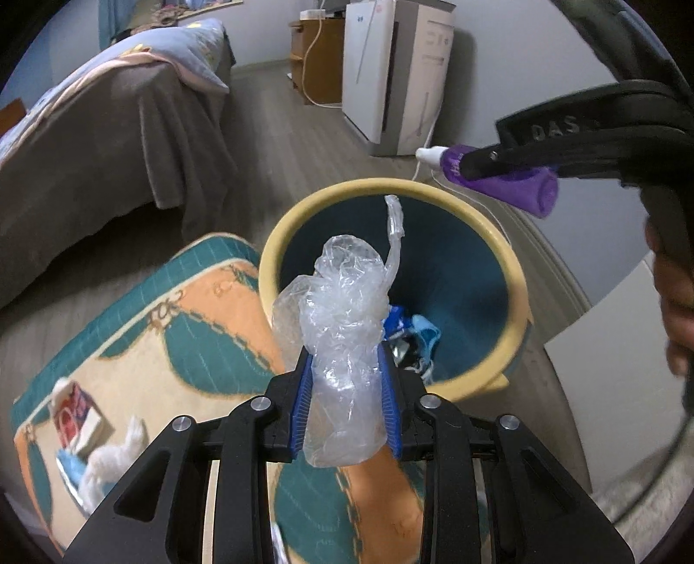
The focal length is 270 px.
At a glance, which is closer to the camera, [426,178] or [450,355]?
[450,355]

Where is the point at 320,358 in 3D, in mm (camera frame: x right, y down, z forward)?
(-12, 33, 118)

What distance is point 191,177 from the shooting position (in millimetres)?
455

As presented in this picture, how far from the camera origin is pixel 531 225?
0.585 metres

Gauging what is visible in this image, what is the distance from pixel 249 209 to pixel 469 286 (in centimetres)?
57.8

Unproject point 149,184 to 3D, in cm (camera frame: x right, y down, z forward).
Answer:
(-42.1, -21.8, 42.4)

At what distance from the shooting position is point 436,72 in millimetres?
594

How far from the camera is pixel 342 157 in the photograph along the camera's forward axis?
0.823 meters

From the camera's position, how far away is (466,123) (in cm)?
69.6

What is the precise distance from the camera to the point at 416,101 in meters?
0.679

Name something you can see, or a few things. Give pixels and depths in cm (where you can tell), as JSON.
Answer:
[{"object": "crumpled clear plastic bag", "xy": [343, 330]}, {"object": "yellow-rimmed trash bin", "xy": [278, 243], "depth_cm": 24.5}, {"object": "small carton", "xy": [76, 419]}]

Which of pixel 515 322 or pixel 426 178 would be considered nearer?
pixel 515 322

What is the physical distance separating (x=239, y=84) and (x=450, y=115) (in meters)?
1.740

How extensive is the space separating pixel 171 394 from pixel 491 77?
3.142 ft

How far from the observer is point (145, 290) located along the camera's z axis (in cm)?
22.8

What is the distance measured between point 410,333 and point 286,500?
309mm

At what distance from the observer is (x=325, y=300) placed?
0.444 ft

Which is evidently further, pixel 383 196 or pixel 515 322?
pixel 383 196
